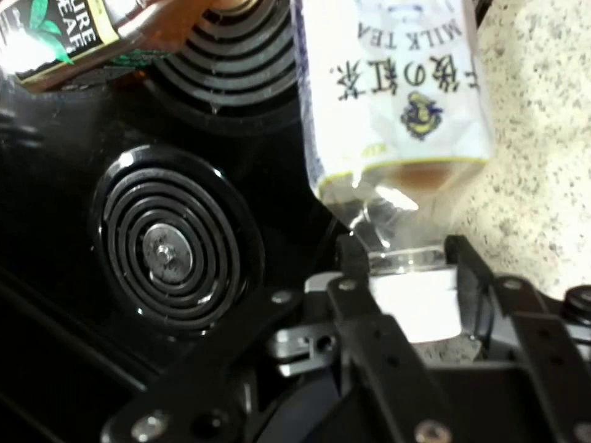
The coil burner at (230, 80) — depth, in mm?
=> about 331 millimetres
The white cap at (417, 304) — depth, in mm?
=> about 141 millimetres
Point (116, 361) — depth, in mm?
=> about 493 millimetres
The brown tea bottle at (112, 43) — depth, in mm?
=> about 291 millimetres
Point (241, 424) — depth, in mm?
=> about 92 millimetres
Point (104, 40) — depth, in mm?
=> about 290 millimetres
